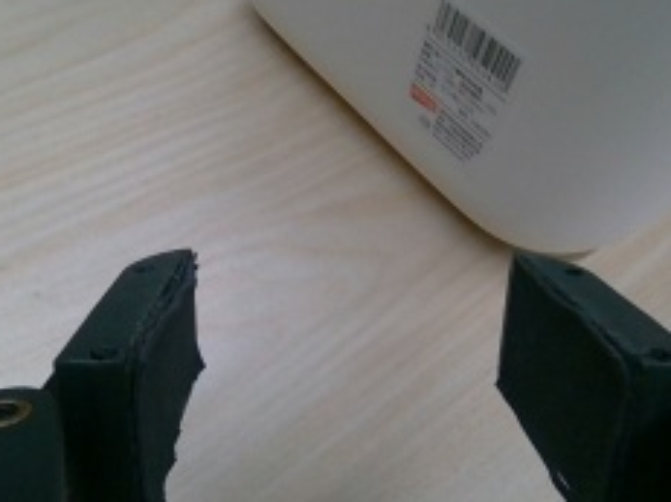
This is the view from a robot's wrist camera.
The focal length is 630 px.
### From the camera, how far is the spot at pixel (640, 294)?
186 mm.

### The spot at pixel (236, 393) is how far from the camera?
153 mm.

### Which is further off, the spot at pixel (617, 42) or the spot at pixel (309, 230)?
The spot at pixel (309, 230).

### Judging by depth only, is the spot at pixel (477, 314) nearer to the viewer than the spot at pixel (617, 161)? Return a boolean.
False

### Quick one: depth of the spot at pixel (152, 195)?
184 mm.

